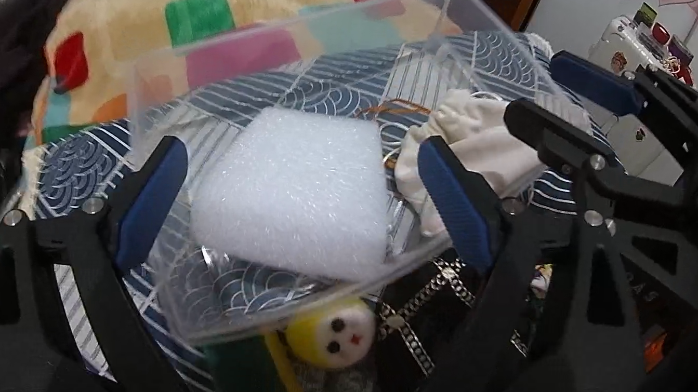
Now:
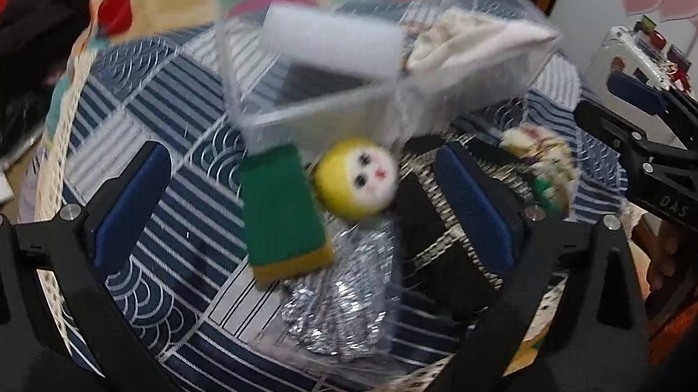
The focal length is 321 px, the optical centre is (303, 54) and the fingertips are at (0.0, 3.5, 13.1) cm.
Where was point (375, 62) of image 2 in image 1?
[349, 268]
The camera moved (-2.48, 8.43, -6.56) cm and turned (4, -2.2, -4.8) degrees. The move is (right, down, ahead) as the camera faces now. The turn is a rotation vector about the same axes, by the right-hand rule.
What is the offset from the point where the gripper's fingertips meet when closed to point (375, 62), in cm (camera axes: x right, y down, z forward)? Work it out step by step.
Same point in image 1: (349, 268)
Lens distortion: too large to triangulate
Depth ~ 16.2 cm
Right of the camera = (x - centre x) * depth / focal length = (375 - 303) * 16.2 / 321 = 3.6 cm
Down from the camera = (y - centre y) * depth / focal length = (62 - 54) * 16.2 / 321 = 0.4 cm
Offset = (right, down, depth) - fingertips = (3.6, 0.4, 16.2) - (0.0, 3.5, 13.1) = (3.6, -3.1, 3.1) cm
Between the fingers? no
